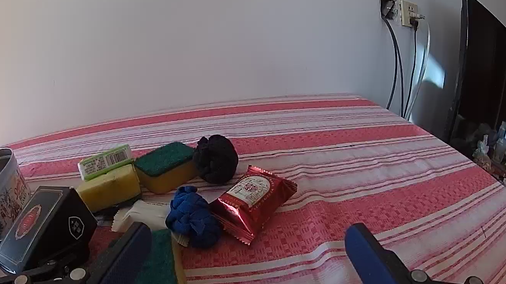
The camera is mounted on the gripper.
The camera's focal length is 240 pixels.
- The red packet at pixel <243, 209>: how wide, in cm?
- About 4 centimetres, judging by the image.
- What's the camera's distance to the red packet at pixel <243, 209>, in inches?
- I'd say 7 inches.
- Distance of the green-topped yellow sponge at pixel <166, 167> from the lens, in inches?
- It's 9 inches away.
